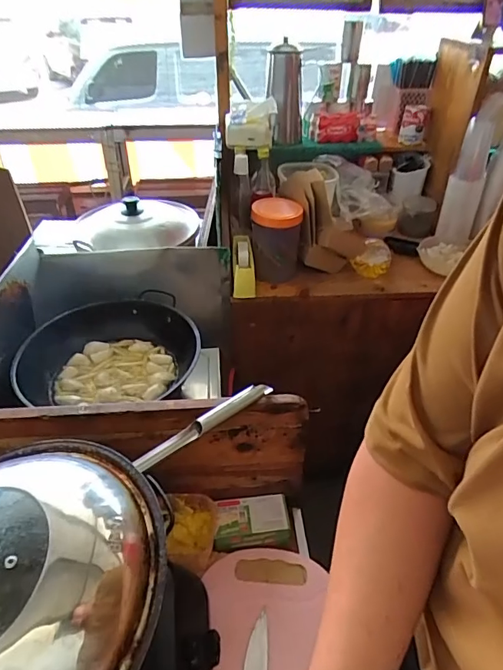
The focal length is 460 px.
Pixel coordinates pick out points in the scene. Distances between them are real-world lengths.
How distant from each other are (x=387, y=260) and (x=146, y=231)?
0.593 metres

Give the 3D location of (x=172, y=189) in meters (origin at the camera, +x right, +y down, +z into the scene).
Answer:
(-0.473, -0.878, 2.753)

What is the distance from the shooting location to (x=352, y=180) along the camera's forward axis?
1319mm

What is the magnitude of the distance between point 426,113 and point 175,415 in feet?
4.007

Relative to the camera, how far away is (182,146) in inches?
107.35

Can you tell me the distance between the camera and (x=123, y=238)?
112.8 centimetres

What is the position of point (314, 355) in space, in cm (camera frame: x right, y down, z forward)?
(17.2, 5.5, 124.0)

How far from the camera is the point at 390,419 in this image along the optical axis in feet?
1.263

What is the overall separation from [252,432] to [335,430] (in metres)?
0.806

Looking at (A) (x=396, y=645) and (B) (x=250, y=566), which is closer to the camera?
(A) (x=396, y=645)

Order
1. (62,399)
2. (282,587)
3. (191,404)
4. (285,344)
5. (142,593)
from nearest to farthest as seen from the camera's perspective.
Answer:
(142,593)
(191,404)
(282,587)
(62,399)
(285,344)

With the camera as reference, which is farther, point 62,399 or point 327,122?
point 327,122

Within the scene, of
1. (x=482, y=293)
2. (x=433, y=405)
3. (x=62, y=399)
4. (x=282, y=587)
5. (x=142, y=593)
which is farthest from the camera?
(x=62, y=399)

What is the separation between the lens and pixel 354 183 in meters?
1.321

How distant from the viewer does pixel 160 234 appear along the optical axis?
1131 mm

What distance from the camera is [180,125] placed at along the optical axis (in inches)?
104.13

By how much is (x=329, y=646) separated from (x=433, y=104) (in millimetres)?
1408

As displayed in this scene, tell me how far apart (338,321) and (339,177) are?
413 mm

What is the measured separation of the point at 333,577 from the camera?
1.224 ft

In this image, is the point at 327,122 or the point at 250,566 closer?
the point at 250,566

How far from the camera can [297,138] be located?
1.444 m

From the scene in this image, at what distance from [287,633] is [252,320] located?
702 millimetres

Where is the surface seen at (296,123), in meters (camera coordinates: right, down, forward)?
(0.138, -0.646, 1.398)
